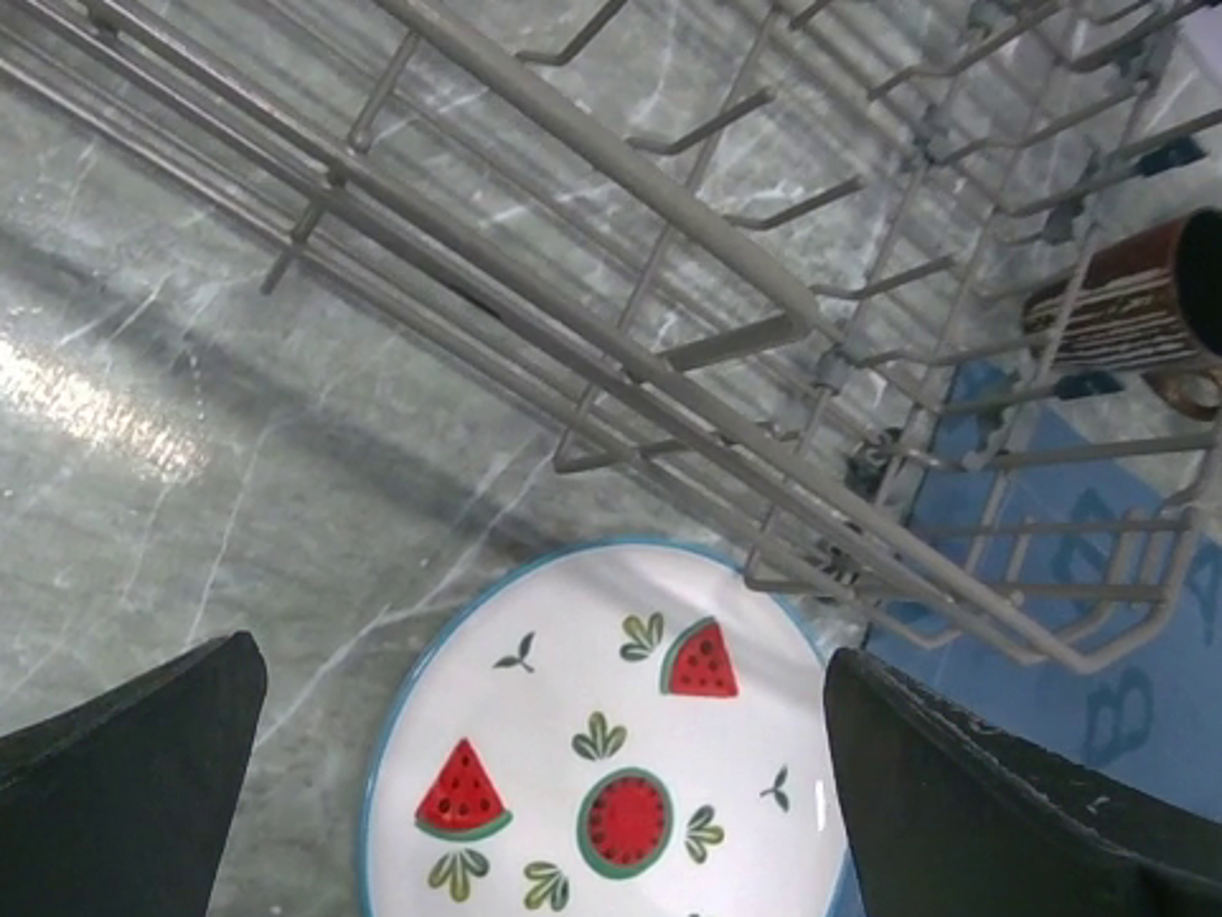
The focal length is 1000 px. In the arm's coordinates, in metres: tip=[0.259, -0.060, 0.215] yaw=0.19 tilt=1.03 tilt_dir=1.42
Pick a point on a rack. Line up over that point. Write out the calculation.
Rack: at (738, 240)
Spot straight below the gripper: (266, 637)
Offset right in the picture ≈ 0.032 m
Offset up in the picture ≈ 0.070 m
Picture right, in the arm's axes = (cos(yaw), sin(yaw)) = (cos(0.19), sin(0.19)) = (0.982, 0.189)
Picture up, in the arm's axes = (-sin(yaw), cos(yaw)) = (-0.189, 0.982)
Move = offset right · picture right + offset up · picture up = 0.032 · (0.982, 0.189) + 0.070 · (-0.189, 0.982) = (0.018, 0.075) m
New position = tip + move = (0.259, -0.060) + (0.018, 0.075) = (0.277, 0.015) m
Length of the move = √(0.018² + 0.075²) = 0.077 m
Already lined up (within 0.02 m)? 0.077 ≥ 0.02, so no
